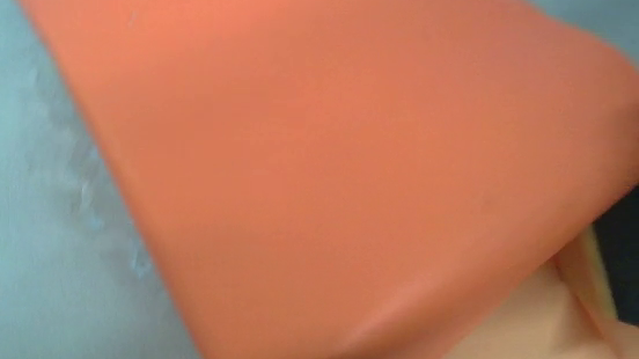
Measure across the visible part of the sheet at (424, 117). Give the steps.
Real size ≈ 14.8 cm
Edges: (153, 257), (588, 34)
Size in the image = √((588 - 153)² + (257 - 34)²) = 489 px
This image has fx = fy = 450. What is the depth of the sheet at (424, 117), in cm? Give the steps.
Distance from the camera = focal length · real size / size in the image = 450 · 14.8 / 489 = 13.6 cm
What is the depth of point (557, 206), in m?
0.120
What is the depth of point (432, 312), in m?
0.117
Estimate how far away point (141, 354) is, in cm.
18.9
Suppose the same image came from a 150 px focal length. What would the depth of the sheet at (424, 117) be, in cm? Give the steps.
Distance from the camera = focal length · real size / size in the image = 150 · 14.8 / 489 = 4.5 cm
